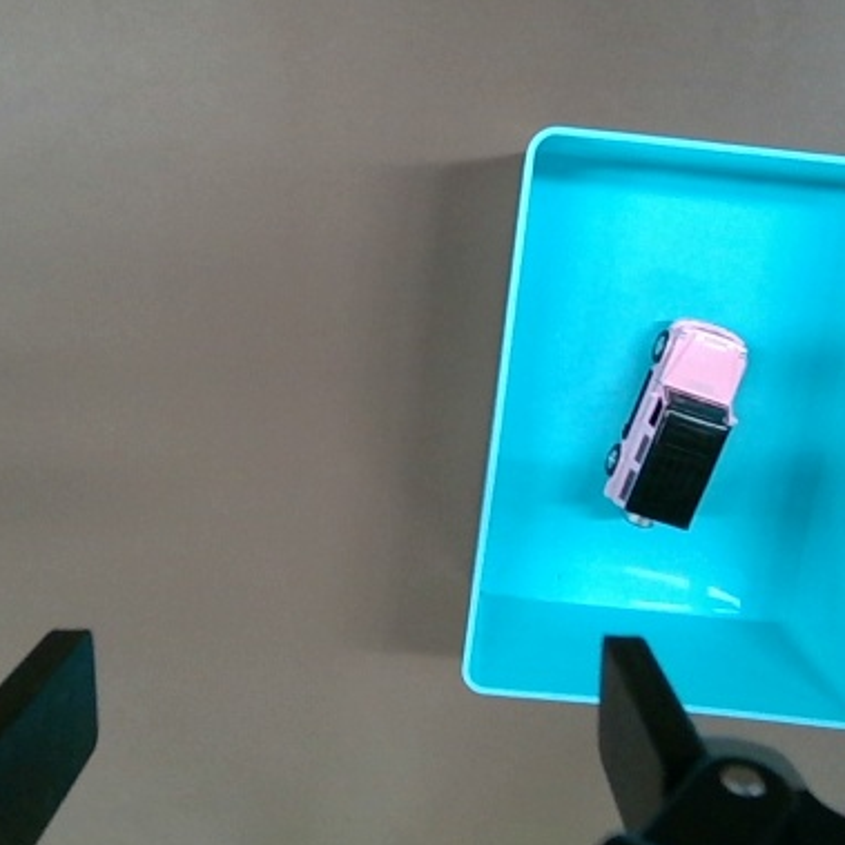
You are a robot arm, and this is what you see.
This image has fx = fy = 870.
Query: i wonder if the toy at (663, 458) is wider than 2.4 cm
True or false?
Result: True.
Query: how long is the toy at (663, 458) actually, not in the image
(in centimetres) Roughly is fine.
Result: Probably 13 cm.
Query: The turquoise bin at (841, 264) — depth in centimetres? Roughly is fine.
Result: 54 cm.
